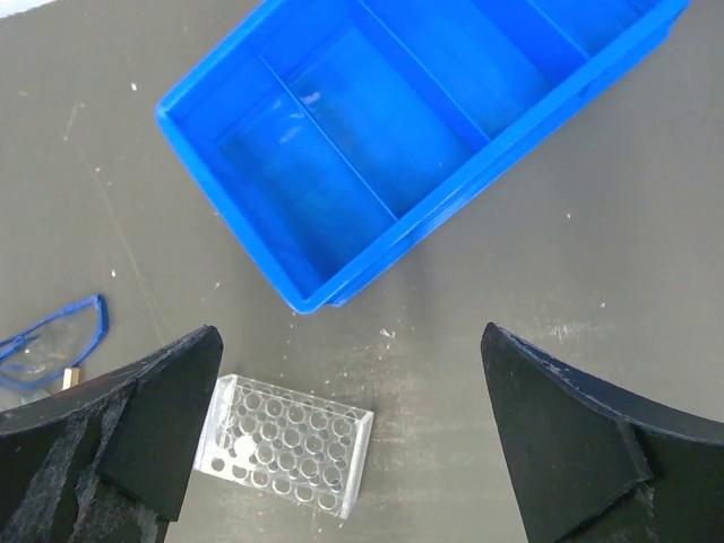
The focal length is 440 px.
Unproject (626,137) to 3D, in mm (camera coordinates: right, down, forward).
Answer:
(205, -107, 340)

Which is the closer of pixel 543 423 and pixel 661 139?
pixel 543 423

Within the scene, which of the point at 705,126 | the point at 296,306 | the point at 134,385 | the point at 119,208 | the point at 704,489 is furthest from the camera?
the point at 119,208

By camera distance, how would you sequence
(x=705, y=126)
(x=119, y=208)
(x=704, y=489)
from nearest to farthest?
(x=704, y=489) → (x=705, y=126) → (x=119, y=208)

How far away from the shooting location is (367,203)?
37.5 cm

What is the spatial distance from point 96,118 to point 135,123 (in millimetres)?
47

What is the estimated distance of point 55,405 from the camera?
0.082 m

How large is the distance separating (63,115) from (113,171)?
90 millimetres

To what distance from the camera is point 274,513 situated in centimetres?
38.0

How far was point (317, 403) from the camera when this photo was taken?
37.6 centimetres

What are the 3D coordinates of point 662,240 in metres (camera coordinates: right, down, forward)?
(0.227, -0.026, 0.331)

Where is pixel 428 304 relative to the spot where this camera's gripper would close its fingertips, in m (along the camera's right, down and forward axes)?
(0.058, 0.004, 0.215)

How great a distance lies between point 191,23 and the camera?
16.95 inches

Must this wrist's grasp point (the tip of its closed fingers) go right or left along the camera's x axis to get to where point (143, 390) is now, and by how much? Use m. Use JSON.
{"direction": "left", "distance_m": 0.044}

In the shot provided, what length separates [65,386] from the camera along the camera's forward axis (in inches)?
16.48

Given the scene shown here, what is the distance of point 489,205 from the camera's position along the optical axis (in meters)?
0.358

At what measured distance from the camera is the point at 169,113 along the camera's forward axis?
32.9cm

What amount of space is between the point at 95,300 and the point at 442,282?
0.329 m

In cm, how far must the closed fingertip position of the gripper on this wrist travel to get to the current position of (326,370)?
23.9

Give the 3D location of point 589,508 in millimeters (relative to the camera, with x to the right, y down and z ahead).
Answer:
(43, 44, 82)

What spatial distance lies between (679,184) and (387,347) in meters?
0.256

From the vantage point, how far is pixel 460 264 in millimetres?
360

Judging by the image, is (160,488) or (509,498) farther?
(509,498)

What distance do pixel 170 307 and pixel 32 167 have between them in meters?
0.223

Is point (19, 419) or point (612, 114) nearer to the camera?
point (19, 419)

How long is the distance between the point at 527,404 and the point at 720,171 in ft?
1.081

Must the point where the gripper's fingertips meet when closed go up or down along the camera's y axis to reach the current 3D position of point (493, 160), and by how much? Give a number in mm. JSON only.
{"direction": "up", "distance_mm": 92}
